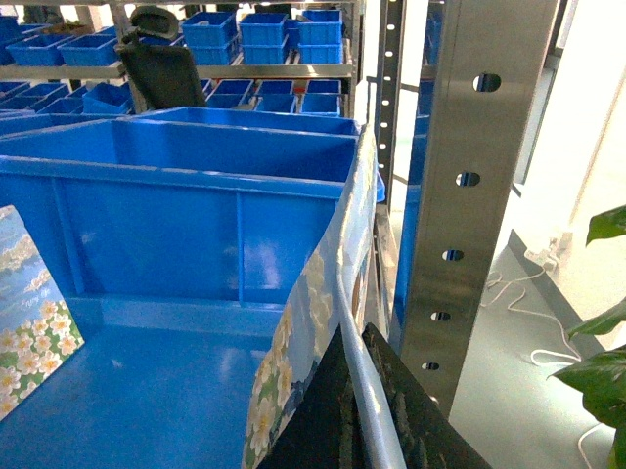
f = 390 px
**Question:** Can you see whether the standing bag located at (34, 312) or the perforated steel post located at (469, 196) is farther from the camera?
A: the perforated steel post
B: the standing bag
**Answer:** B

**Question:** Can you see whether the spot at pixel (19, 371) or the spot at pixel (341, 418) is farther from the camera?
A: the spot at pixel (341, 418)
B: the spot at pixel (19, 371)
**Answer:** B

**Question:** Can you see whether the spot at pixel (184, 185) or the spot at pixel (478, 159) is farther from the camera?
A: the spot at pixel (184, 185)
B: the spot at pixel (478, 159)
**Answer:** A

**Question:** Can you see whether the spot at pixel (406, 258) or the spot at pixel (141, 405) is farther from the camera?
A: the spot at pixel (141, 405)
B: the spot at pixel (406, 258)
**Answer:** A

**Question:** Is the gap between the camera and the spot at pixel (91, 409) smaller than 600 mm?
A: No
B: Yes
**Answer:** B

